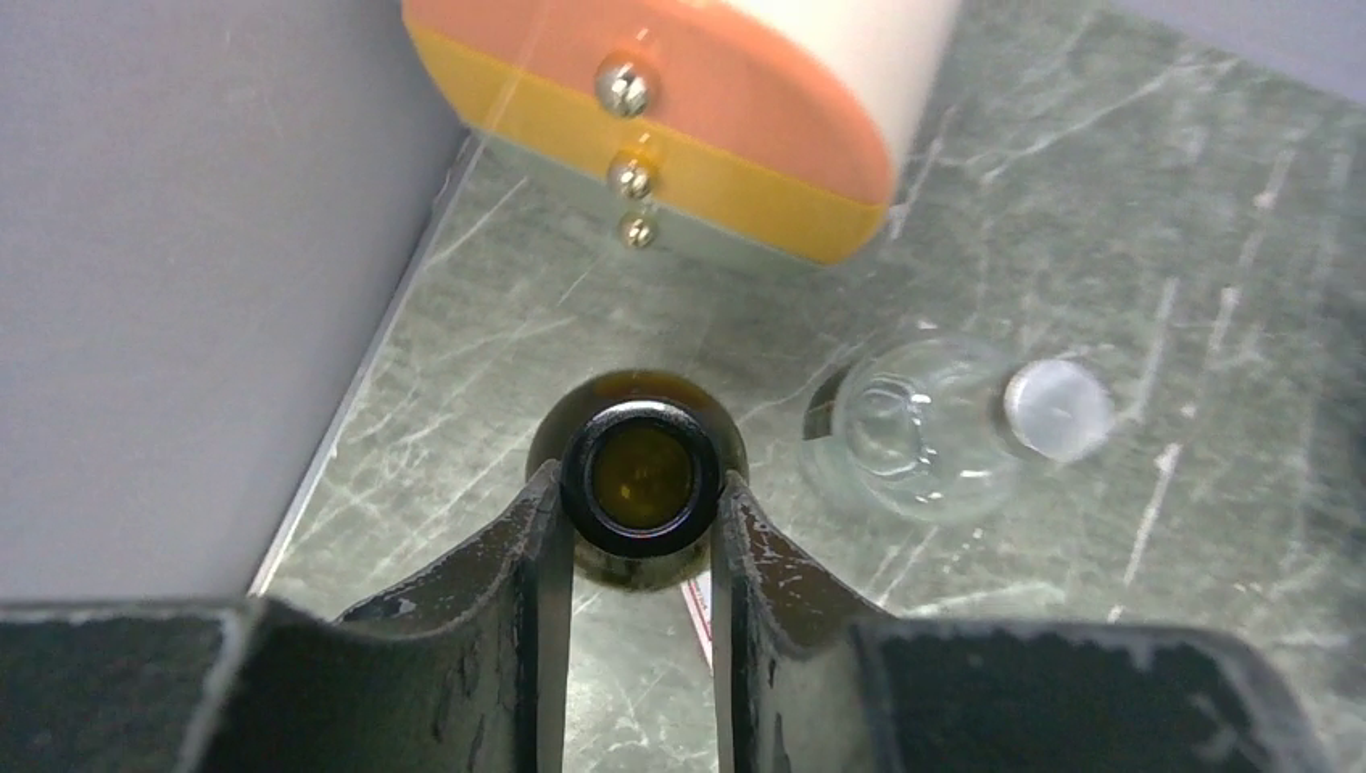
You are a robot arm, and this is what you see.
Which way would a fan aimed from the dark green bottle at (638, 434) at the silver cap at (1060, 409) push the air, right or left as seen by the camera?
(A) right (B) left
(A) right
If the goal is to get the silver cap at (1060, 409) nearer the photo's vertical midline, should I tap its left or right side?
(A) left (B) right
(B) right
